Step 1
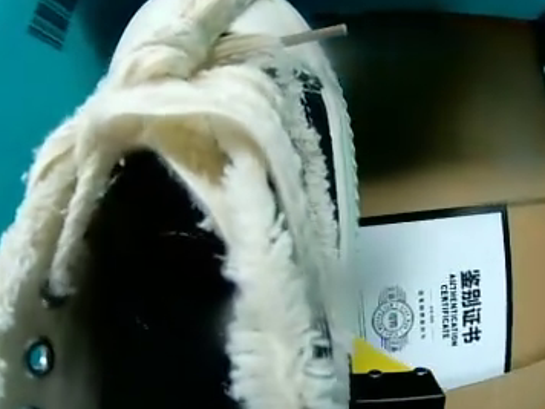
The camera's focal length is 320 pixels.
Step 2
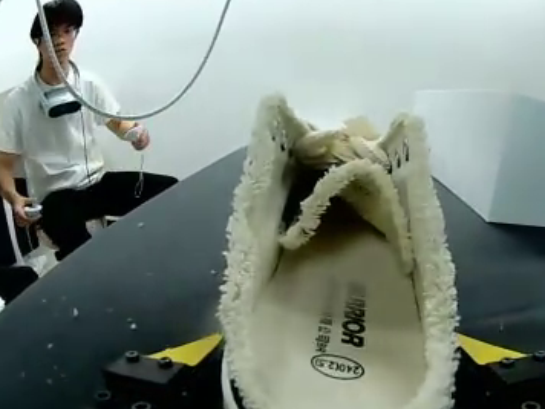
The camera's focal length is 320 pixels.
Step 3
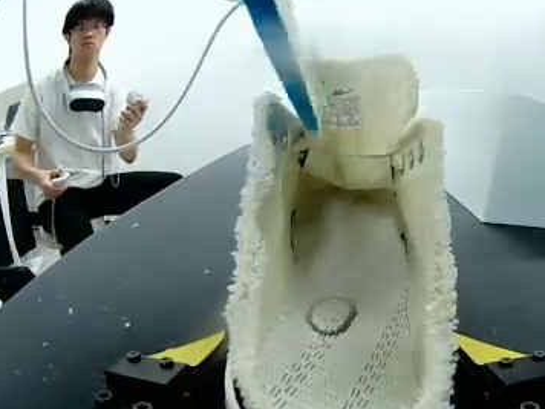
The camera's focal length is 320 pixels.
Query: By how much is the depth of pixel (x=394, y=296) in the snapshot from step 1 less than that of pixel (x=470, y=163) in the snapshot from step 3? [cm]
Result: 15.5 centimeters
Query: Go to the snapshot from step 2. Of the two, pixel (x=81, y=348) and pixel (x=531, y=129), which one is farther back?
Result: pixel (x=531, y=129)
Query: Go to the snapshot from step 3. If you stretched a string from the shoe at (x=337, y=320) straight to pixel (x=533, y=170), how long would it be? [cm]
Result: 28.2 centimeters
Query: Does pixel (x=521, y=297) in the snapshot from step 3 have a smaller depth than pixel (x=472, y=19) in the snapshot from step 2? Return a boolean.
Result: true
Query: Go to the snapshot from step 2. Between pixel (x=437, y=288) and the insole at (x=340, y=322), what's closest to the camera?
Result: pixel (x=437, y=288)
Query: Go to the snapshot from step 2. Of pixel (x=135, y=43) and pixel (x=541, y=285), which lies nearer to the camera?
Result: pixel (x=541, y=285)
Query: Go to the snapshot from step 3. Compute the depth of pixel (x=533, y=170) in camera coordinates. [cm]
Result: 25.2 centimeters
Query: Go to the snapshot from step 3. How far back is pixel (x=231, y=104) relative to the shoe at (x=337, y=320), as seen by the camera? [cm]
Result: 127.5 centimeters
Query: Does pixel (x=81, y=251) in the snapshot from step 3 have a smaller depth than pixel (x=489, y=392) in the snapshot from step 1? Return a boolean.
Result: false
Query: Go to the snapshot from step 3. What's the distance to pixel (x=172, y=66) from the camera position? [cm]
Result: 139.2 centimeters
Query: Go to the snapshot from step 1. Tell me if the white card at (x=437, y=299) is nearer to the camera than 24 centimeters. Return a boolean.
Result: true
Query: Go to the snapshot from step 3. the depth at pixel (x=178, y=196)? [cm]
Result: 34.7 centimeters
